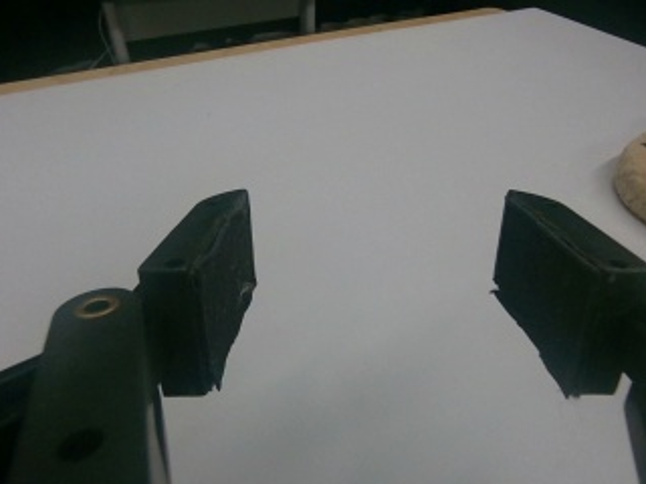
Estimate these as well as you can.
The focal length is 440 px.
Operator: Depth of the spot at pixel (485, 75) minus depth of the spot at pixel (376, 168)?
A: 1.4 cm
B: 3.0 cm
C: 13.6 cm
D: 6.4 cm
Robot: C
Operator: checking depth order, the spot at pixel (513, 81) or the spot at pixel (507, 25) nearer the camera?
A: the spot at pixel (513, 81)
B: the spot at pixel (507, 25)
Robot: A
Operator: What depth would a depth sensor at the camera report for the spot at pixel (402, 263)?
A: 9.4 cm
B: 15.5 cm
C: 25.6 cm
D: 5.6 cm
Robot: C
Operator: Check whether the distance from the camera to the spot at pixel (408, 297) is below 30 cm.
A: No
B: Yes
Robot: B
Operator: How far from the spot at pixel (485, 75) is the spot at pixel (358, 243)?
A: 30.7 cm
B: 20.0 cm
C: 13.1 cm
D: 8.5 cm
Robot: A
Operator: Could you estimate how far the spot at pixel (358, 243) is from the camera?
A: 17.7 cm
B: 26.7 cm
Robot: B
